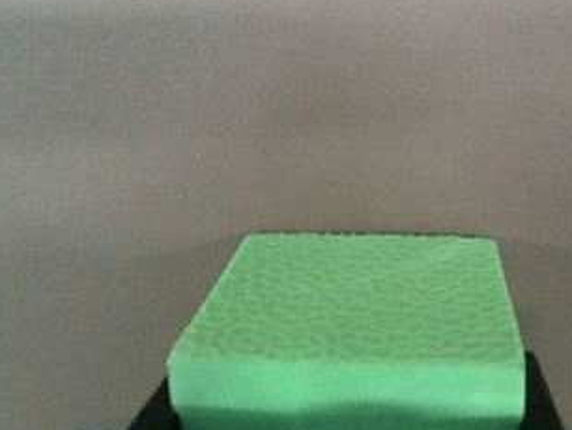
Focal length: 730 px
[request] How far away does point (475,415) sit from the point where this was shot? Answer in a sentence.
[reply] I'd say 12.5cm.
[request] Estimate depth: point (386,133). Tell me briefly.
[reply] Estimated at 16.5cm.
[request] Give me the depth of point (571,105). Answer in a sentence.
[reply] I'd say 15.4cm.
